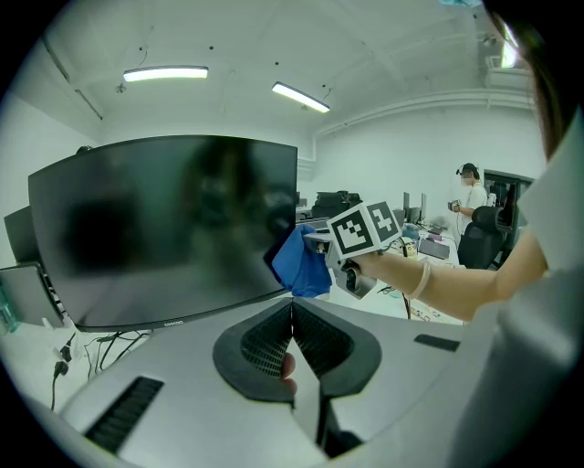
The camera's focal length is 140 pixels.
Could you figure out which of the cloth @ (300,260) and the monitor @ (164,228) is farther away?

Farther: the cloth

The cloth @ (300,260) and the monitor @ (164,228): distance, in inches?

I'd say 10.4 in.

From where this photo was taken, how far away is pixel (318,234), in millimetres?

291 mm.

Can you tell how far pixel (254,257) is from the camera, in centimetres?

It's about 27.9 cm away.

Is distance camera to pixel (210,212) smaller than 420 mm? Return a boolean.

true

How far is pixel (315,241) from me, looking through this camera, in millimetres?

Somewhere near 275 mm.

